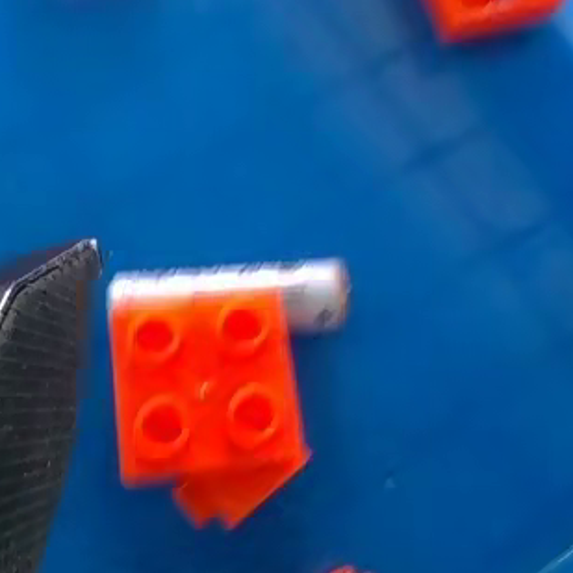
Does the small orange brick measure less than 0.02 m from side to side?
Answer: no
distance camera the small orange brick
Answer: Estimated at 0.127 m.
